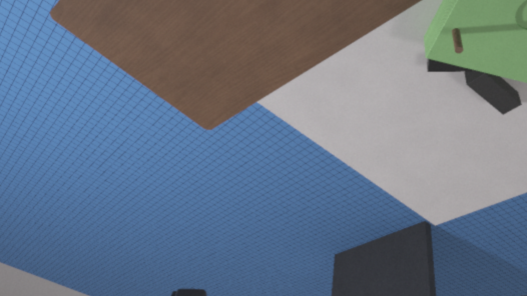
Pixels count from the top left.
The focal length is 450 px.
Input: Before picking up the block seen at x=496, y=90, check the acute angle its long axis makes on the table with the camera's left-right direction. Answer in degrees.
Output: 35 degrees
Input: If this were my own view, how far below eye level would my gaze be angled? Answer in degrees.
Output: 39 degrees
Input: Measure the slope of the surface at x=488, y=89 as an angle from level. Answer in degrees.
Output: 0 degrees
